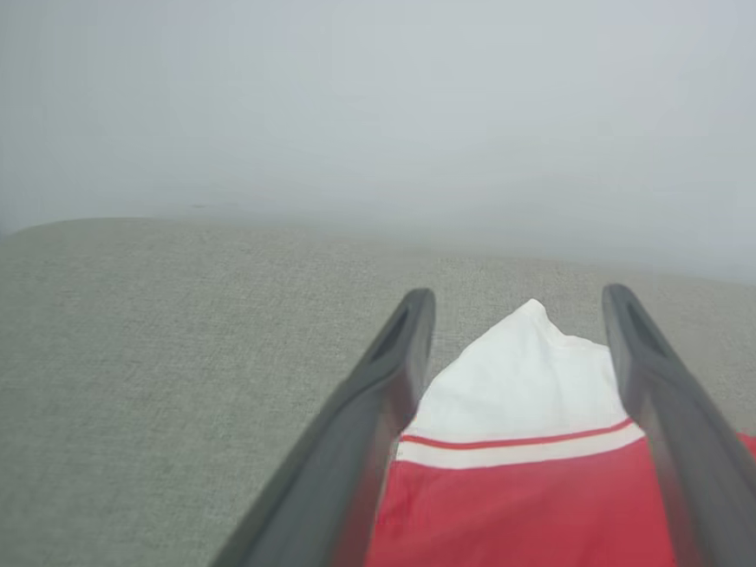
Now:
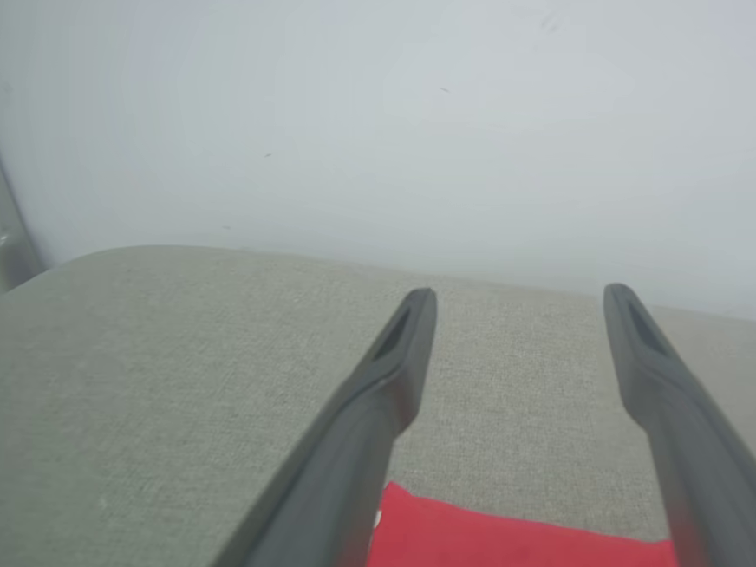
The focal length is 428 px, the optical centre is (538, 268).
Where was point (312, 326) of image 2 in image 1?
[262, 334]
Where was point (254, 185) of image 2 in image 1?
[196, 137]
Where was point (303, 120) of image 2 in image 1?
[242, 58]
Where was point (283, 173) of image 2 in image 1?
[228, 123]
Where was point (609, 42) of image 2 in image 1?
out of view
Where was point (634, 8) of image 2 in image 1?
out of view
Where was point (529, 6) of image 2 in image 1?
out of view
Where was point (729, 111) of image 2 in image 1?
out of view
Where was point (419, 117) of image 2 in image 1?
[383, 52]
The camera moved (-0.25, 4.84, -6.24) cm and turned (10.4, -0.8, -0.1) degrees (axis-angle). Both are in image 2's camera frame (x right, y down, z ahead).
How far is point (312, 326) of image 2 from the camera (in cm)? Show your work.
Same point in image 1: (262, 334)
Lens distortion: small
Without the rotation = (262, 334) rotated by (-10.4, 0.8, 0.1) degrees = (258, 415)
Parallax in y = 415 - 326 = 89 px
Pixels from centre = 415 - 268 = 147 px
Depth = (focal length * move down - pixels from centre * move ahead) / parallax = (428 * 4.84 - 147 * (-6.24)) / 89 = (2071.52 - (-917.28)) / 89 = 2988.8 / 89 = 33.6 cm
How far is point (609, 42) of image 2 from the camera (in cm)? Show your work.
Same point in image 1: out of view, so can't triangulate
Estimated depth ~ 50.0 cm
